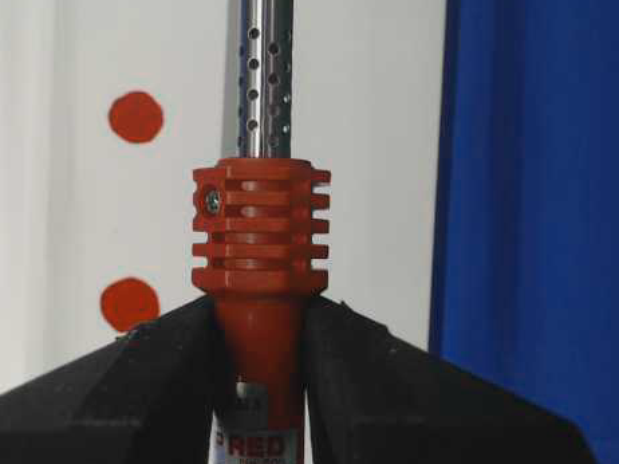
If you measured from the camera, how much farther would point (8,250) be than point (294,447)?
0.149 metres
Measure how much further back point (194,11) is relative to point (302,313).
0.161 metres
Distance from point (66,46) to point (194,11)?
0.047 metres
